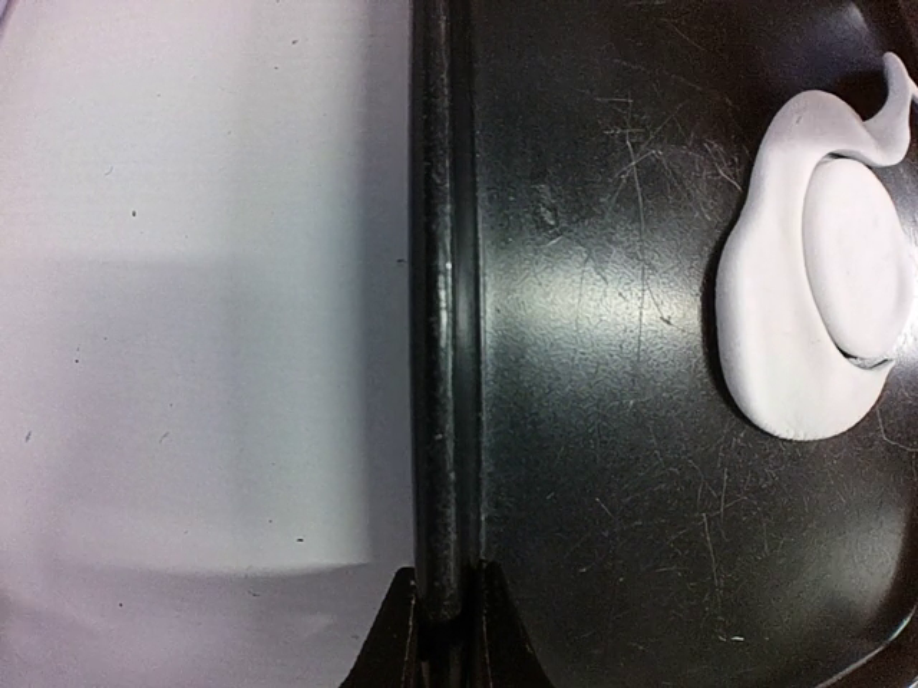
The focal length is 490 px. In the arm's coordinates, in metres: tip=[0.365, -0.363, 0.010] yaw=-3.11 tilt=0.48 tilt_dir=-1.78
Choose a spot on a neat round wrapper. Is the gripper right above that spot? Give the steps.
Neat round wrapper: pixel (862, 244)
Where the gripper would land: (443, 586)
Gap right in the image ≈ 0.124 m
Gap up in the image ≈ 0.080 m
Image right, in the arm's axes = (cos(yaw), sin(yaw)) = (cos(-3.11), sin(-3.11)) = (-1.000, -0.032)
Image up, in the arm's axes = (-sin(yaw), cos(yaw)) = (0.032, -1.000)
Move = gap right × image right + gap up × image up = 0.124 × (-1.000, -0.032) + 0.080 × (0.032, -1.000) = (-0.121, -0.084) m
Goal = tip + move = (0.365, -0.363) + (-0.121, -0.084) = (0.244, -0.447) m
Length of the move = √((-0.121)² + (-0.084)²) = 0.147 m
Lined up (within 0.02 m)? 0.147 ≥ 0.02, so no
